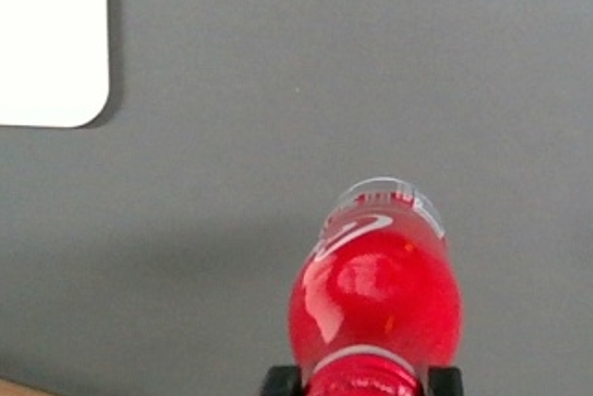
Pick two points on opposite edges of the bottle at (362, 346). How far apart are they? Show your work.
Actual size ≈ 4.3 cm
Edges: (291, 346), (455, 346)
Apparent size = 455 − 291 = 164 px
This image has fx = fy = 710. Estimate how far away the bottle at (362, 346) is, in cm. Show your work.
Distance = focal length × actual size ÷ apparent size = 710 × 4.3 ÷ 164 = 18.6 cm
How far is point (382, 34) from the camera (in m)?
0.584
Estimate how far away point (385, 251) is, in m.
0.190
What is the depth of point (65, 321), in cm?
61.5
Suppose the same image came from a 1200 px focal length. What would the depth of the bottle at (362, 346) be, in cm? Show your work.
Distance = focal length × actual size ÷ apparent size = 1200 × 4.3 ÷ 164 = 31.5 cm
